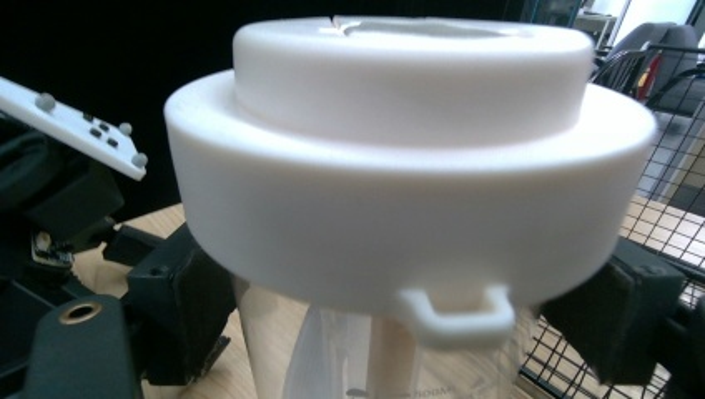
Prompt: Which is the more faraway one, the spot at pixel <88, 158> or the spot at pixel <133, 228>?
Response: the spot at pixel <133, 228>

Prompt: Length of the straight line joining the spot at pixel <133, 228> and the spot at pixel <88, 158>? No need to be exact.
Response: 10 cm

Prompt: The spot at pixel <69, 238>: less than 30 cm from camera? True or false?
Response: true

Prompt: which is nearer, the spot at pixel <70, 283> or the spot at pixel <130, 228>
Response: the spot at pixel <70, 283>

Prompt: What's the camera depth reading for the spot at pixel <69, 256>? No need to be exact.
Response: 15 cm

Prompt: For this image, determine the depth of the spot at pixel <39, 140>. No need to be exact.
Response: 13 cm

